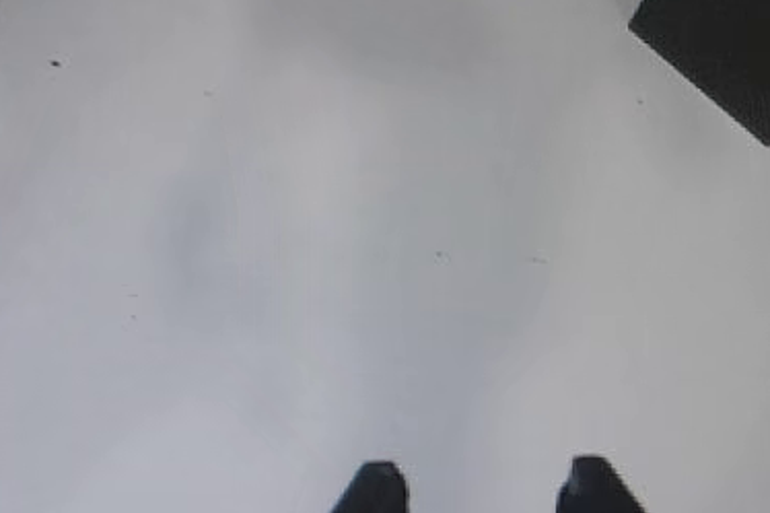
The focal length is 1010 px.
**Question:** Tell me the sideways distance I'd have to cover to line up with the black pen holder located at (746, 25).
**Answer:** Right 8.7 cm

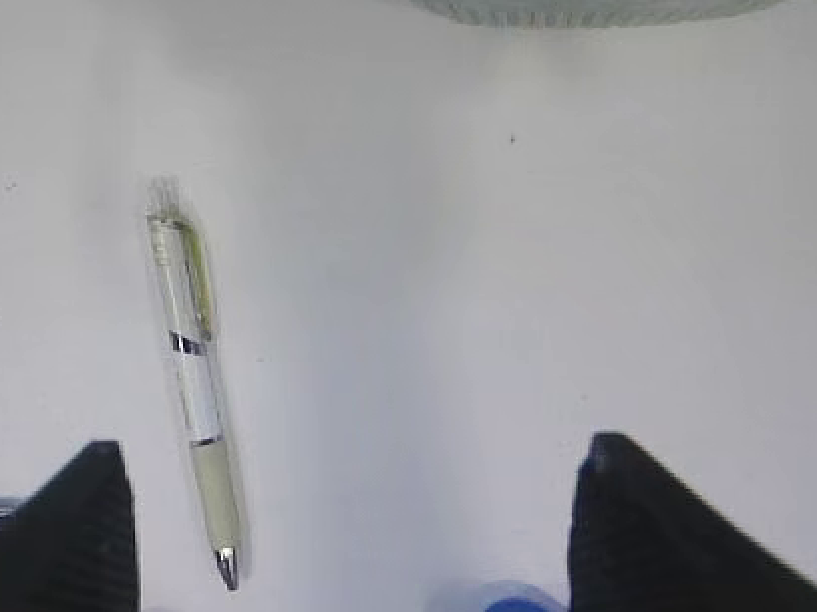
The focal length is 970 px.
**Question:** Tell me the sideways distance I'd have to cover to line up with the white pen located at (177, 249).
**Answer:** Left 5.7 cm

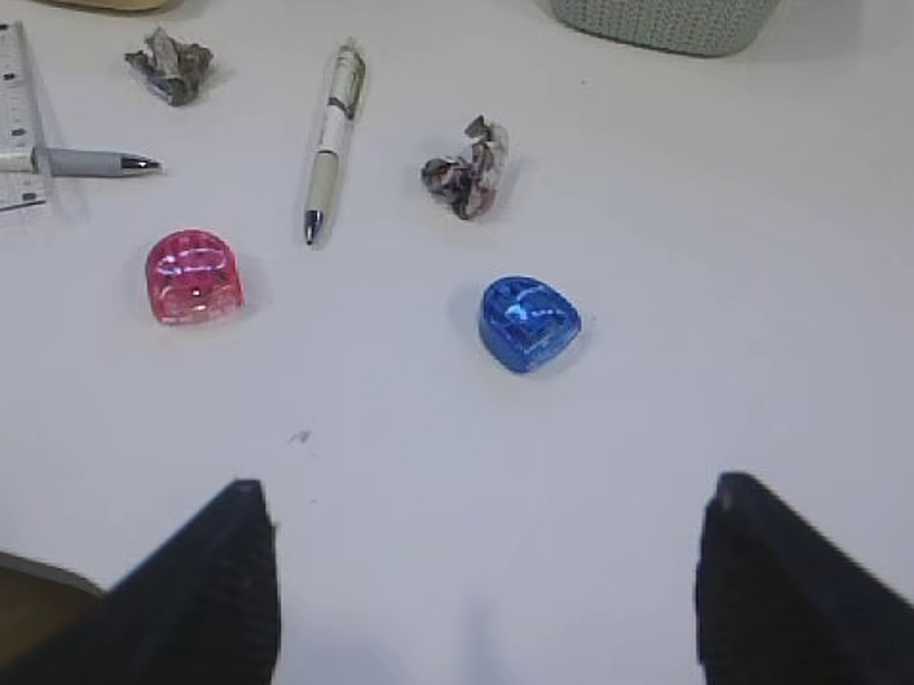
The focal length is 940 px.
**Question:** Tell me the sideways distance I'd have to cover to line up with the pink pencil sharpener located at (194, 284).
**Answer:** Left 11.5 cm

